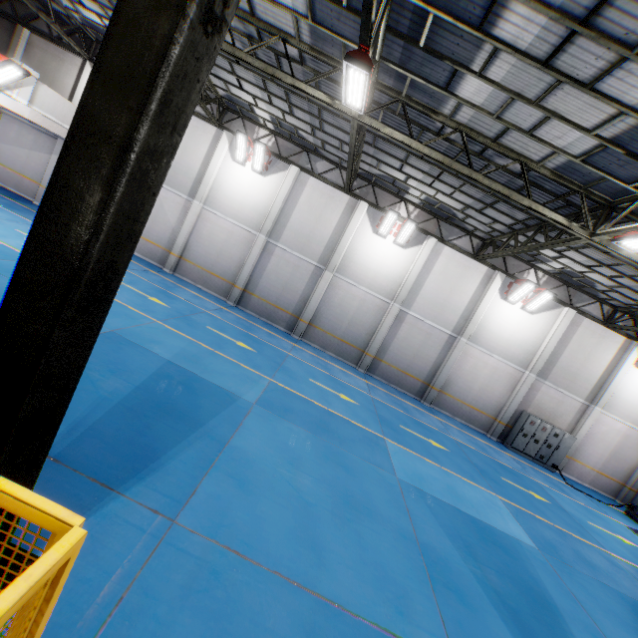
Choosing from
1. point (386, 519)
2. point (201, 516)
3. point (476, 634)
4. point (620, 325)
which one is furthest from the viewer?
point (620, 325)

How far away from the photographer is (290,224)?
17.0m

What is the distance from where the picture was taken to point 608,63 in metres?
5.62

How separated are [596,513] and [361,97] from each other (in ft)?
60.1

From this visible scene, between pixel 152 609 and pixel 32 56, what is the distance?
25676 millimetres

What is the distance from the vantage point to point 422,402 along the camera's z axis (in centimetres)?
1742

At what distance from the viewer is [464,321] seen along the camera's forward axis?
17047 mm

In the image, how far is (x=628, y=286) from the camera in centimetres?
1366

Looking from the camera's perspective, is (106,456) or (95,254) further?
(106,456)

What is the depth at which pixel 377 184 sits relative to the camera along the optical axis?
16.5 meters

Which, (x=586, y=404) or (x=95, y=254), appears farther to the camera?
(x=586, y=404)

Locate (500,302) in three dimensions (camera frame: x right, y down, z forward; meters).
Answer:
(9.61, -0.87, 16.84)

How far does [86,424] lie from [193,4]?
528 cm

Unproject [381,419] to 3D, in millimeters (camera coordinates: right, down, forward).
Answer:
(2263, 3639, 11586)

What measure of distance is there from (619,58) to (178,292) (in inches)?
592

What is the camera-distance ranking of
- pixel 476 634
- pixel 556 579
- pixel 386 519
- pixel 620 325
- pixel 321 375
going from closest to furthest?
pixel 476 634 → pixel 386 519 → pixel 556 579 → pixel 321 375 → pixel 620 325

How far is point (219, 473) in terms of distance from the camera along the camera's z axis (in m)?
5.18

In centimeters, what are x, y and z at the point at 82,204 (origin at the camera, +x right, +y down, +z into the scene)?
(-147, -71, 198)

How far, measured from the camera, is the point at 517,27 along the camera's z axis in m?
5.79

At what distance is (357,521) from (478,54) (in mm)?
9601

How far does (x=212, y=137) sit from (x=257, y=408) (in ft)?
50.0

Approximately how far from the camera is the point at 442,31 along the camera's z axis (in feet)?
21.7

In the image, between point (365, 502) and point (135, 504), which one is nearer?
point (135, 504)
